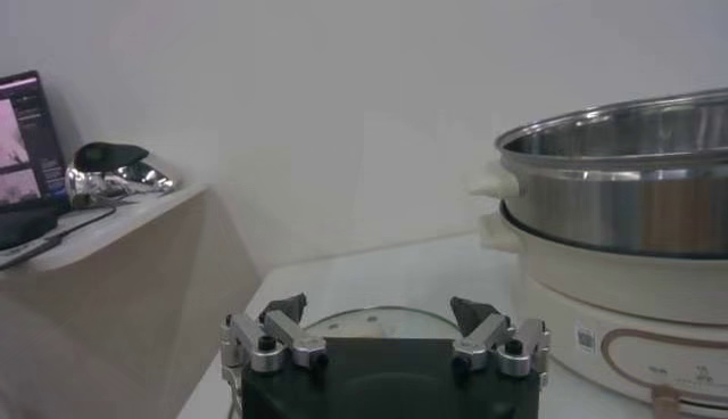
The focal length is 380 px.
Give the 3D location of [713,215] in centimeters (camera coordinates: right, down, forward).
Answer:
(22.1, 0.0, 23.5)

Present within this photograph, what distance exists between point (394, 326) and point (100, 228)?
0.402 m

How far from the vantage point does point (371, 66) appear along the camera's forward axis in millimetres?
653

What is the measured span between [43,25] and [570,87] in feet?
3.101

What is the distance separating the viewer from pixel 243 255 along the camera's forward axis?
2.495 ft

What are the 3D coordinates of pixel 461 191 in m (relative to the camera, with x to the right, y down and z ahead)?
(0.180, -0.044, 0.697)

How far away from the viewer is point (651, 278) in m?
0.264

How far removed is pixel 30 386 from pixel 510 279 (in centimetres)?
110.3

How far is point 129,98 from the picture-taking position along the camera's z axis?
27.38 inches

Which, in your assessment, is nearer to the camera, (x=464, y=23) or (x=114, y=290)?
(x=464, y=23)

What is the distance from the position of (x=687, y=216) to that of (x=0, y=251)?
714 millimetres

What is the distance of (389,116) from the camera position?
672 millimetres

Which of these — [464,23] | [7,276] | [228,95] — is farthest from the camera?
[228,95]

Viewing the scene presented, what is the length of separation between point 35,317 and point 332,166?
0.757 metres

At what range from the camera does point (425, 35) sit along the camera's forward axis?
0.635 meters

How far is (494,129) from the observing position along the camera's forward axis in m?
0.667

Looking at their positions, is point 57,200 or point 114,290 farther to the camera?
point 114,290

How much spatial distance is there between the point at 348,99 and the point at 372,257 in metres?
0.288

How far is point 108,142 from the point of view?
66.8 centimetres

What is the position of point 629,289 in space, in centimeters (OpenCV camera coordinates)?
(19.8, 5.5, 27.7)

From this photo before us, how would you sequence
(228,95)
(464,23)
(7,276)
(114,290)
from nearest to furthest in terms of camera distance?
(7,276) < (464,23) < (228,95) < (114,290)

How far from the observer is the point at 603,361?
308mm
